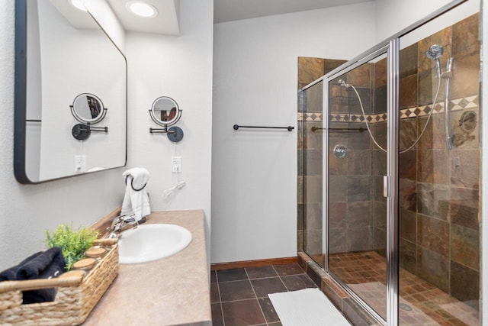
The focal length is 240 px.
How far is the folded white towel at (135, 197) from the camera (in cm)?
149.1
